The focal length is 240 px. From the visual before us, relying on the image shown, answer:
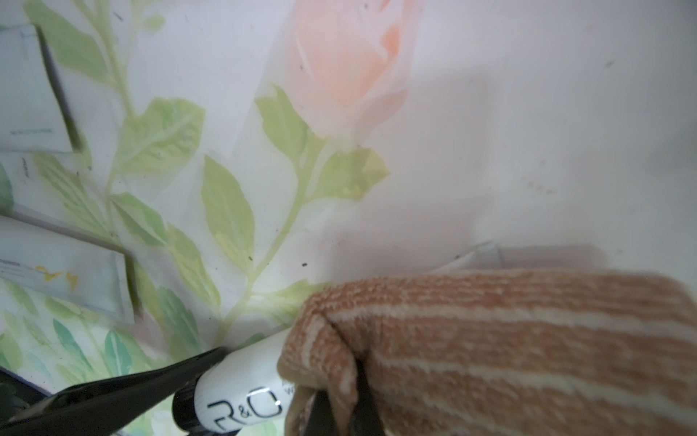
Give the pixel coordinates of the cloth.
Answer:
[509,339]

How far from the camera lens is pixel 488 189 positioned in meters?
0.078

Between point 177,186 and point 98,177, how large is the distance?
0.053 meters

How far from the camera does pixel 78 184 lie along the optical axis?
0.436 ft

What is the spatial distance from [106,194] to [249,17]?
0.117 m

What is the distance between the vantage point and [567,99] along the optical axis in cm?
6.5

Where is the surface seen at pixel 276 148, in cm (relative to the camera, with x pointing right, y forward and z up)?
(-2.6, 9.4, 2.7)

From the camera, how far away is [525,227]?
7.8 cm

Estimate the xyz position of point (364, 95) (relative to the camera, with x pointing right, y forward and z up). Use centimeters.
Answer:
(0.7, 7.9, 3.9)

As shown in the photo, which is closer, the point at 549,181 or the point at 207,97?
the point at 549,181

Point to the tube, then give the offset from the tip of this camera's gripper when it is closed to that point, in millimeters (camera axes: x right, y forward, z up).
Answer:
[241, 388], offset (-47, 17, -20)

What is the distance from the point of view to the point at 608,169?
6.8cm

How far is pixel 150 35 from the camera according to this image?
9.4cm

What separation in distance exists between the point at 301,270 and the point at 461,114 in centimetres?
8.2

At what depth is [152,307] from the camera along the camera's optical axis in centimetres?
15.0

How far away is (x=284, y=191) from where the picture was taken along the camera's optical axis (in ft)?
0.324

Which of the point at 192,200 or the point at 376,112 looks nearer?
the point at 376,112

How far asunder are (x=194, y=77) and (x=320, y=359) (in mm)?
107

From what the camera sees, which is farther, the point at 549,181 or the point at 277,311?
the point at 277,311
